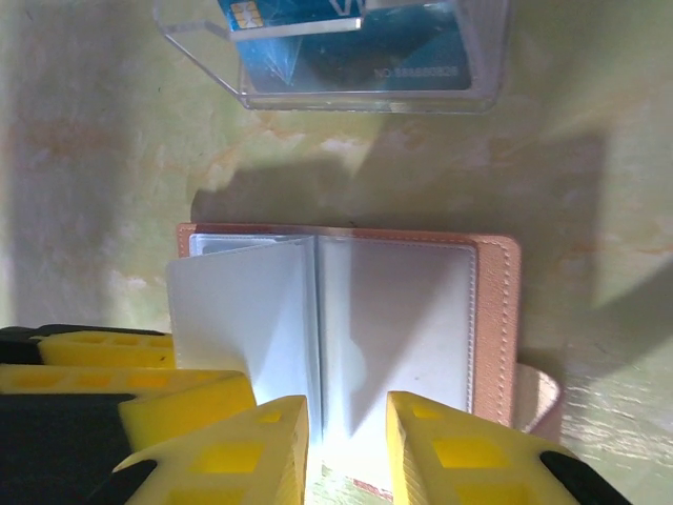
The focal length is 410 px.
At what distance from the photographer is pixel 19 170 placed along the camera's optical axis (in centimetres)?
29.3

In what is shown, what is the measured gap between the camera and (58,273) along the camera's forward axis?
0.28m

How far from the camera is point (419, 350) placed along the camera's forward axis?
0.445 ft

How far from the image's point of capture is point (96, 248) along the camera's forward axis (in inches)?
10.03

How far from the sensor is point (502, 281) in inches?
4.78

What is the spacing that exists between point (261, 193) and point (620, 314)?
140mm

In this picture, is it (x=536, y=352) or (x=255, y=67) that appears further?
(x=255, y=67)

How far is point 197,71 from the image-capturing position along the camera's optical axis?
19.1 centimetres

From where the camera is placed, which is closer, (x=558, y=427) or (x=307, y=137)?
(x=558, y=427)

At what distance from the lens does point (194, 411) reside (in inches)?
3.93

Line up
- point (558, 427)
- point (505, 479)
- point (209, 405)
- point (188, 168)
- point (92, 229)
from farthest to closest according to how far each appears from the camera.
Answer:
point (92, 229), point (188, 168), point (558, 427), point (209, 405), point (505, 479)

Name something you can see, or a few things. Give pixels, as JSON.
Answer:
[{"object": "clear tray", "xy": [368, 102]}]

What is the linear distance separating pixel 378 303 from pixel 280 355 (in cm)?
3.9

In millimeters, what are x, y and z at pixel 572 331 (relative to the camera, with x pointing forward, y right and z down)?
(126, 72, 24)

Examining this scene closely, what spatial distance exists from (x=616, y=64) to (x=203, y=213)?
0.17 metres

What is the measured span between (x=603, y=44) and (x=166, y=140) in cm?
18.7

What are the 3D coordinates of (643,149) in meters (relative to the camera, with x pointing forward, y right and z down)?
(0.111, 0.083, -0.028)

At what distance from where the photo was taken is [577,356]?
4.94 inches
